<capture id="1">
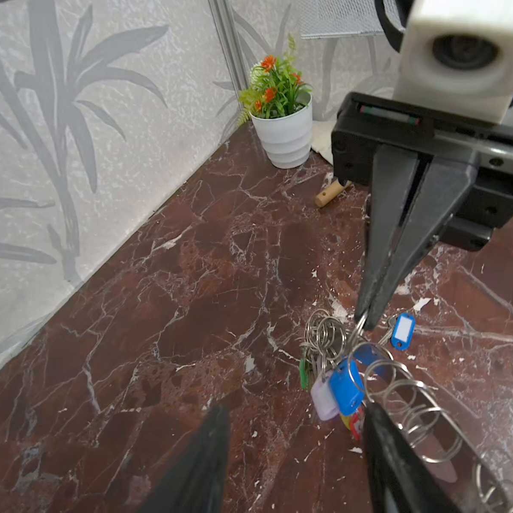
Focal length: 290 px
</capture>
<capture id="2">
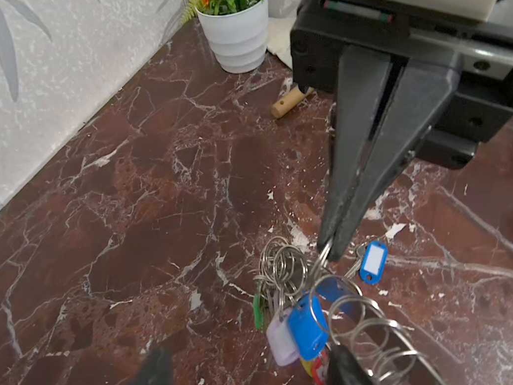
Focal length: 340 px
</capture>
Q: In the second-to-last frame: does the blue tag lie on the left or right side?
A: right
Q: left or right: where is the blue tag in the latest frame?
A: right
